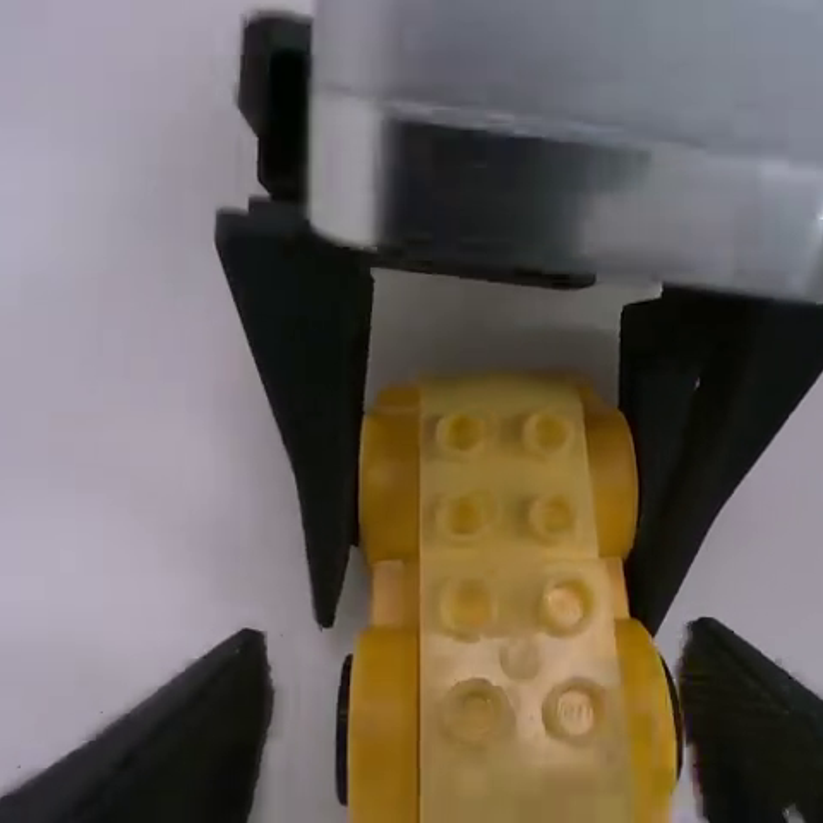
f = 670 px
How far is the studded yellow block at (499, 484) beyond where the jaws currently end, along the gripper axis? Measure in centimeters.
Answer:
3
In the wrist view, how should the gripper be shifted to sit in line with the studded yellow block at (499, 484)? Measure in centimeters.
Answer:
right by 0, up by 1
